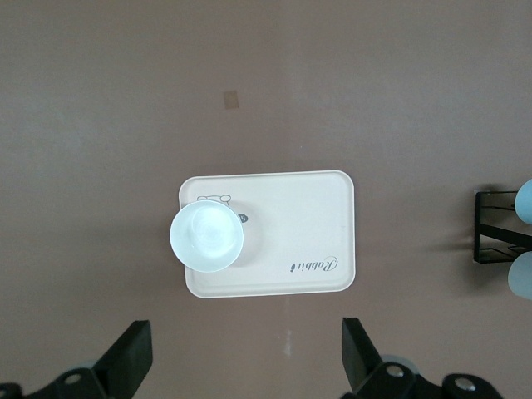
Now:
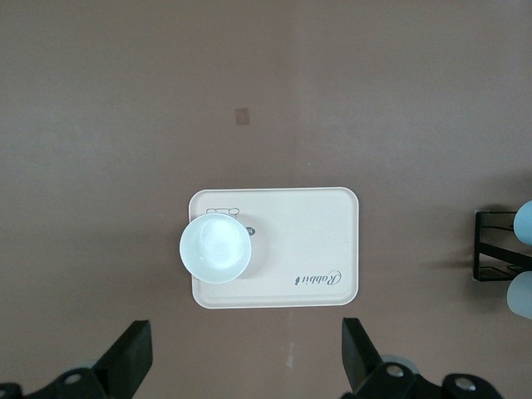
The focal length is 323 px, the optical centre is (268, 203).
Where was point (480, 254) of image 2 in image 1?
[481, 236]
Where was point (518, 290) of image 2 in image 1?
[519, 271]
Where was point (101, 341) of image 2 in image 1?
[96, 333]
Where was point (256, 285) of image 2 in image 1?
[251, 273]
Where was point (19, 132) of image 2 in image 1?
[0, 123]
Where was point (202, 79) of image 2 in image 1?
[188, 61]
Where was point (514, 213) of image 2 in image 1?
[514, 192]
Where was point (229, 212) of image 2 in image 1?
[221, 199]
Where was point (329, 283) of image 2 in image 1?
[325, 269]
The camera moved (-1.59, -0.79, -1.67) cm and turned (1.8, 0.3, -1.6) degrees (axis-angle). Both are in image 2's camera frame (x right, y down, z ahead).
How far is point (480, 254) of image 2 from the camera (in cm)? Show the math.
Same point in image 1: (481, 236)
Lens distortion: small
Without the rotation = (481, 236) rotated by (-1.8, -0.3, 1.6) degrees = (478, 252)
Shift in x = 478 − 480 = -2 px, too small to triangulate
Depth ≈ 59.4 cm
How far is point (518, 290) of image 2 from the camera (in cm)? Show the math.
Same point in image 1: (519, 271)
Lens distortion: small
Without the rotation = (519, 271) rotated by (-1.8, -0.3, 1.6) degrees = (516, 288)
Shift in x = 516 − 518 = -2 px, too small to triangulate
Depth ≈ 50.3 cm
